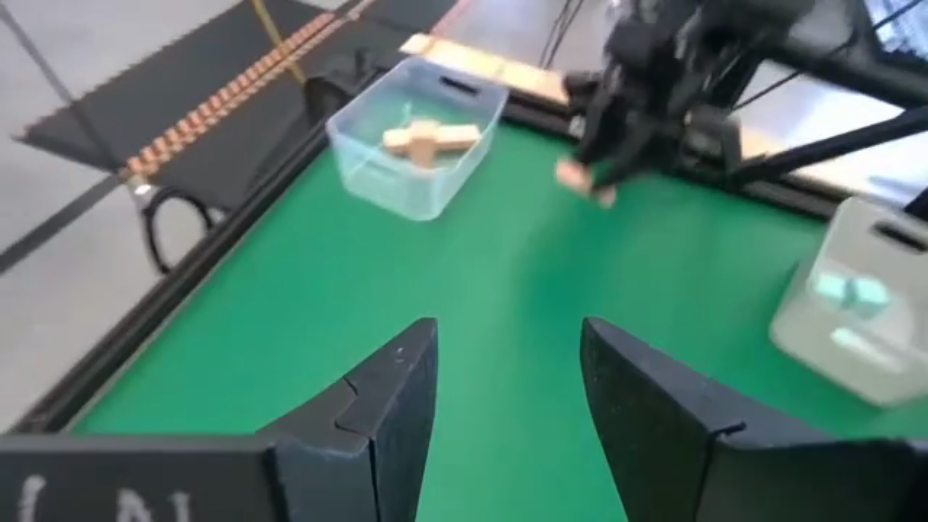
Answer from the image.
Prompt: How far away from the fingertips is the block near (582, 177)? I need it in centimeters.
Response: 34.2 cm

